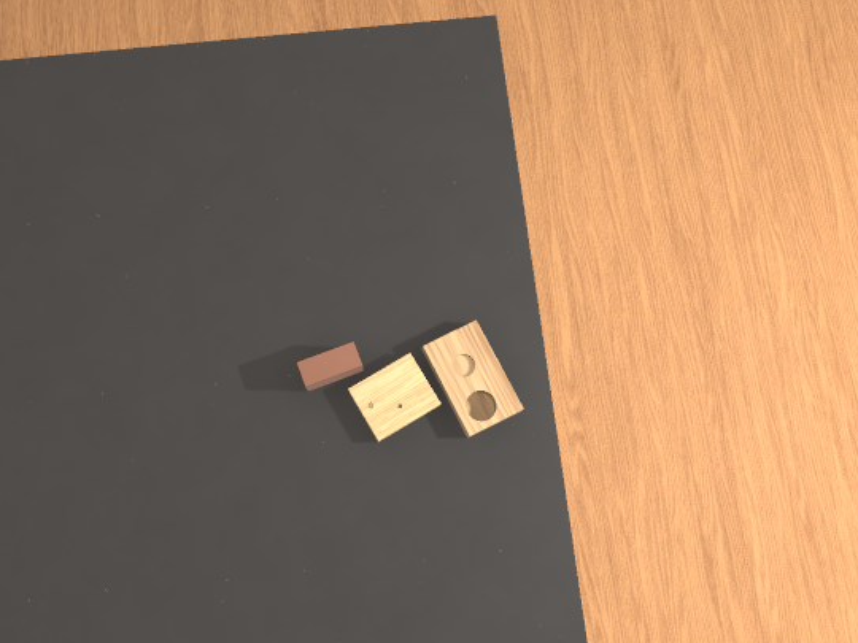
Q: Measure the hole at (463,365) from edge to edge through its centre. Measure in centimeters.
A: 2.6
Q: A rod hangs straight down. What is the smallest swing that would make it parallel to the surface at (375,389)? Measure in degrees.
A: 90
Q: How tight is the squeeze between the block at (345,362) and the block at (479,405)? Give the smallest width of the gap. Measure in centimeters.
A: 7.3
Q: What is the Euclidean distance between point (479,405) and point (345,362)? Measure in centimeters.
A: 16.2
